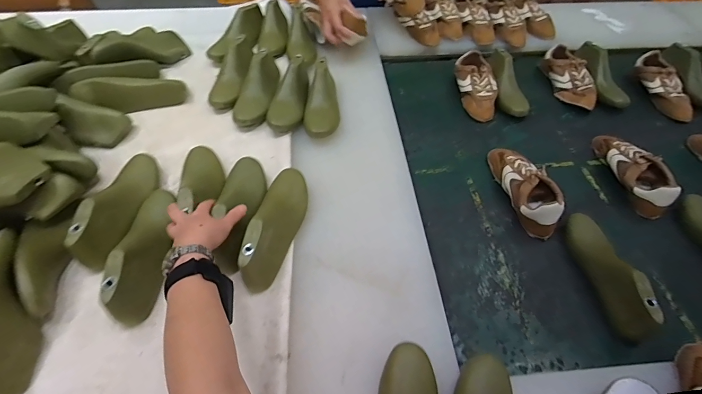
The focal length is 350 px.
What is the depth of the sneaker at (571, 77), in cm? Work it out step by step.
Edges: (558, 44), (591, 110)
Actual size across the line of sight ≈ 20.0 cm
Size in pixels = √((591 − 558)² + (110 − 44)²) = 74 px
Depth = focal length × actual size ÷ size in pixels = 350 × 20.0 ÷ 74 = 94.6 cm
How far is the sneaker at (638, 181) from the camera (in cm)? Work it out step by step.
Edges: (600, 135), (659, 217)
Actual size across the line of sight ≈ 21.6 cm
Size in pixels = √((659 − 600)² + (217 − 135)²) = 101 px
Depth = focal length × actual size ÷ size in pixels = 350 × 21.6 ÷ 101 = 74.9 cm
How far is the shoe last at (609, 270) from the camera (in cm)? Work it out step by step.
Edges: (577, 213), (648, 337)
Actual size across the line of sight ≈ 24.3 cm
Size in pixels = √((648 − 577)² + (337 − 213)²) = 143 px
Depth = focal length × actual size ÷ size in pixels = 350 × 24.3 ÷ 143 = 59.5 cm
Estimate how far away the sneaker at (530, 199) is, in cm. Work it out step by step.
Edges: (494, 148), (548, 238)
Actual size across the line of sight ≈ 21.2 cm
Size in pixels = √((548 − 494)² + (238 − 148)²) = 105 px
Depth = focal length × actual size ÷ size in pixels = 350 × 21.2 ÷ 105 = 70.7 cm
